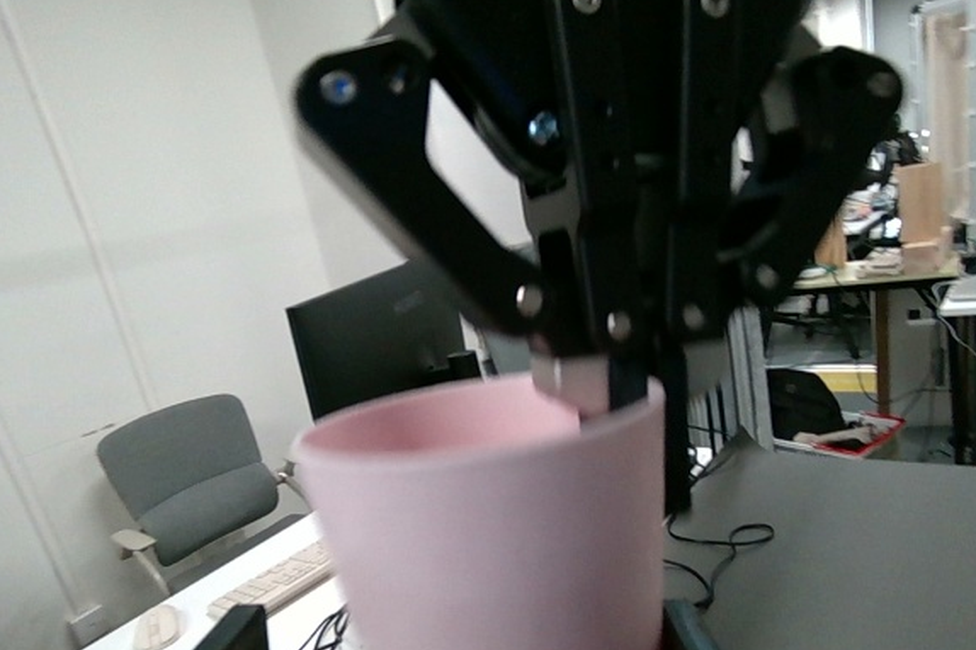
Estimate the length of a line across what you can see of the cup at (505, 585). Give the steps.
Actual size ≈ 6.1 cm
Endpoints: (342, 585), (660, 585)
Size in pixels = 660 - 342 = 318 px
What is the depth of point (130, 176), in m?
2.070
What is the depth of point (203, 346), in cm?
225.1
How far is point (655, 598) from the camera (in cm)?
13.1
